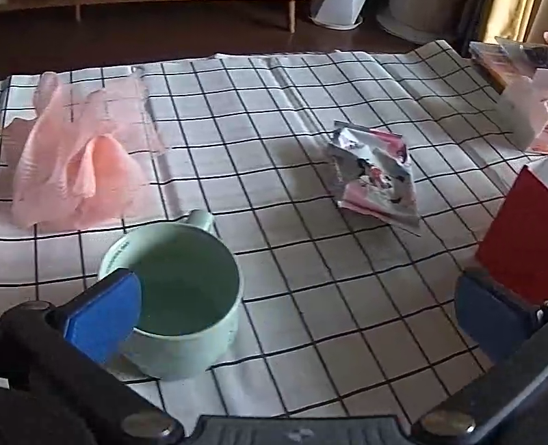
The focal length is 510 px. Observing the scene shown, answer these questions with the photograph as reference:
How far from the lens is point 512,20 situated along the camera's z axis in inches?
65.06

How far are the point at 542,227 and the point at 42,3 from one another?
5.281ft

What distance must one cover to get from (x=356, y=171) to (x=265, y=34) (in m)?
1.426

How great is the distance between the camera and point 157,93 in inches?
22.11

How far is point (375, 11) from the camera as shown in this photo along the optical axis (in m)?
2.009

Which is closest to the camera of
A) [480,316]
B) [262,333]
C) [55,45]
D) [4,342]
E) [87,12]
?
[4,342]

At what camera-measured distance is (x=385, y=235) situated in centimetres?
45.5

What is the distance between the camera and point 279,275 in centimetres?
40.9

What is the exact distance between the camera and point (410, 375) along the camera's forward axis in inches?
14.06

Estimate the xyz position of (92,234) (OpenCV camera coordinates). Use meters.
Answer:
(-0.150, 0.013, 0.409)

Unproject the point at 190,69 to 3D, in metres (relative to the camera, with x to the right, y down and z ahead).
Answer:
(-0.105, -0.187, 0.608)

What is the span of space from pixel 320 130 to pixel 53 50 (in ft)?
4.322

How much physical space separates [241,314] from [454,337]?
0.550ft

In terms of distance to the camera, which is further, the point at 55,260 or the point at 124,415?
the point at 55,260

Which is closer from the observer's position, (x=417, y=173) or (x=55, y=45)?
(x=417, y=173)

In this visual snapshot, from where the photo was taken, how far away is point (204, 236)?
329 mm

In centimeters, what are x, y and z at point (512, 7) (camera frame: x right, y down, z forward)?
(87.5, -76.7, 161.3)

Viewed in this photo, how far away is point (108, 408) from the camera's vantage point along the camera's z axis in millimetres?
68

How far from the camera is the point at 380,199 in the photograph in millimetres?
456

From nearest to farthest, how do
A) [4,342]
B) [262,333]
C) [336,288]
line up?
[4,342], [262,333], [336,288]

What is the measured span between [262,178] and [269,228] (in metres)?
0.066

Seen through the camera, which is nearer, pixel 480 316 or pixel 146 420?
pixel 146 420

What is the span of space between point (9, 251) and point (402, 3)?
1.891 metres
